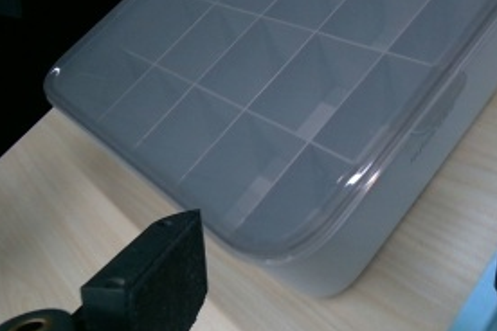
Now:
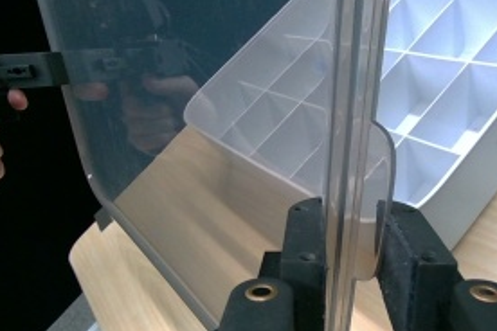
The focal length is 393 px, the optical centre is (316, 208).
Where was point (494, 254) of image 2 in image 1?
[396, 286]
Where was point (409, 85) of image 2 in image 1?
[321, 73]
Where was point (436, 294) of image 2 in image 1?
on the gripper
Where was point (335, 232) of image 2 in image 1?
moved
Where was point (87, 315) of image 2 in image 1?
out of view
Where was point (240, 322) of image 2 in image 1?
on the gripper
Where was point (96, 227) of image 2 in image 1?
out of view
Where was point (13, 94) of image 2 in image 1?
out of view
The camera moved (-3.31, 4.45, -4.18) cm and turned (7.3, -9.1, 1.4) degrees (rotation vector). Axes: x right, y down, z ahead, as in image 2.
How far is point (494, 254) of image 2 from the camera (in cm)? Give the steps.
In image 1: (396, 286)
Lens distortion: small
With the camera's turn undone = (396, 286) rotated by (-7.3, 9.1, -1.4) degrees = (471, 342)
Shift in y = 342 - 254 = 88 px
Pixels from centre = 342 - 208 = 134 px
Depth = (focal length * move down - pixels from centre * move ahead) / shift = (393 * 4.45 - 134 * (-4.18)) / 88 = (1748.85 - (-560.12)) / 88 = 2308.97 / 88 = 26.2 cm
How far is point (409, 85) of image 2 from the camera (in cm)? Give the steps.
In image 1: (321, 73)
Lens distortion: small
With the camera's turn undone = (321, 73) rotated by (-7.3, 9.1, -1.4) degrees = (380, 125)
Shift in y = 125 - 85 = 40 px
Pixels from centre = 125 - 208 = -83 px
Depth = (focal length * move down - pixels from centre * move ahead) / shift = (393 * 4.45 - (-83) * (-4.18)) / 40 = (1748.85 - 346.94) / 40 = 1401.91 / 40 = 35.0 cm
